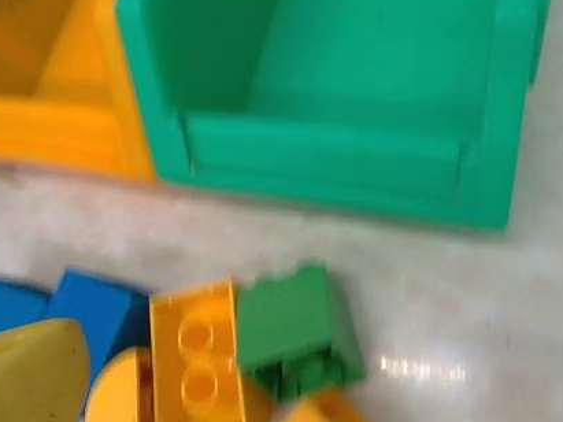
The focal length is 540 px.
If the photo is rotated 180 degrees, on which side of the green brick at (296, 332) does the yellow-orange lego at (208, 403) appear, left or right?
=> Right
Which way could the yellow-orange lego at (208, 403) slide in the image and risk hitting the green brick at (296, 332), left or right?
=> Right
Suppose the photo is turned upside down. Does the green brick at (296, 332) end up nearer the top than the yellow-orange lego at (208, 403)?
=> No
